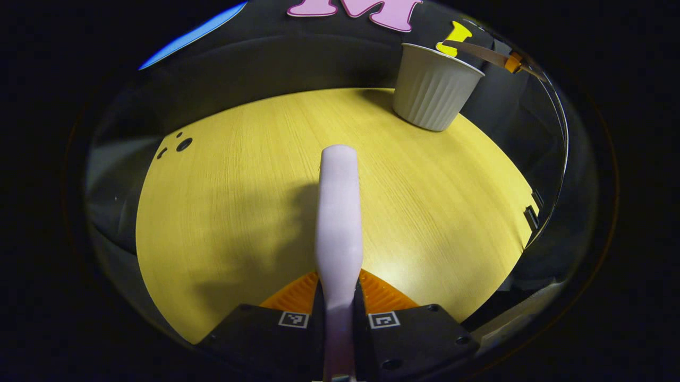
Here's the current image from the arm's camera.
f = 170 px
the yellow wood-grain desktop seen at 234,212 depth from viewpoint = 207 millimeters.
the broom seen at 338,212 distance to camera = 123 millimeters.
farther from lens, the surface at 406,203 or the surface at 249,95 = The surface at 249,95.
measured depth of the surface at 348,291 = 101 millimeters.
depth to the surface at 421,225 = 225 millimeters.
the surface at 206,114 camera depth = 322 millimeters.
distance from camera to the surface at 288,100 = 388 millimeters.
